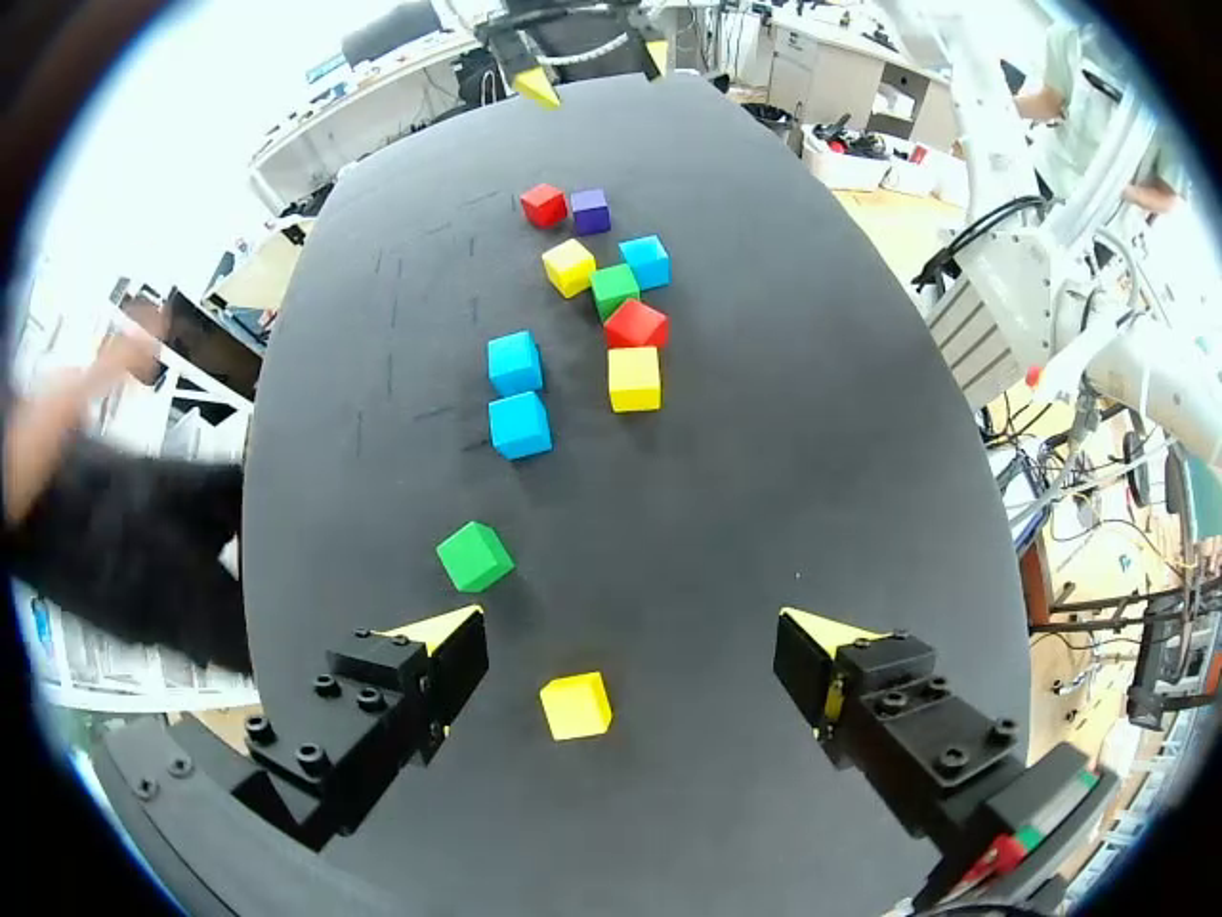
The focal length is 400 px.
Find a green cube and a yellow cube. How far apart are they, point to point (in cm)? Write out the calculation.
Green cube: pixel (613, 285), depth: about 25.9 cm
Yellow cube: pixel (634, 377), depth: about 23.5 cm
Offset in the image plane: about 7.4 cm
Depth offset = 25.9 - 23.5 = 2.4 cm
Straight-line distance = sqrt(offset in the image plane^2 + depth offset^2) = sqrt(7.4^2 + 2.4^2) = 7.8 cm
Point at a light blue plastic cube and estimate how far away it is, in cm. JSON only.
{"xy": [646, 256], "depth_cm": 26.5}
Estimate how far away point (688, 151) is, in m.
0.357
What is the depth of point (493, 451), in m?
0.261
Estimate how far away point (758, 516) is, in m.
0.237
